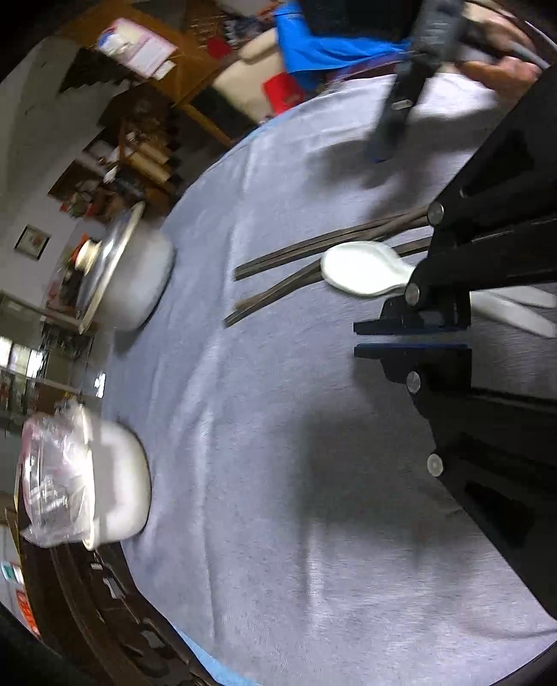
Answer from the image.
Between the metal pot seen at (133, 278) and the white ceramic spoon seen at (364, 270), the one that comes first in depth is the white ceramic spoon.
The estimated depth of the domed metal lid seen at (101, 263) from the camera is 10.8 inches.
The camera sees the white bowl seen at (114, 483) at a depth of 7.7 inches.
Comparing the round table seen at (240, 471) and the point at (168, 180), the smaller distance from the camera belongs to the round table seen at (240, 471).
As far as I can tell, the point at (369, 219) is 7.0 inches from the camera.
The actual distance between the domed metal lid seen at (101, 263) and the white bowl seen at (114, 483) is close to 10.8 inches.
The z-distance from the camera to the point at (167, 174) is 95.1 inches.
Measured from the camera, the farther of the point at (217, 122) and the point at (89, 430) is the point at (217, 122).
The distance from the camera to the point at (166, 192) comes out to 98.8 inches.
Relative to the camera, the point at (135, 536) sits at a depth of 9.3 inches.
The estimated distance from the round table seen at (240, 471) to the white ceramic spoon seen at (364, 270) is 6.5 inches.
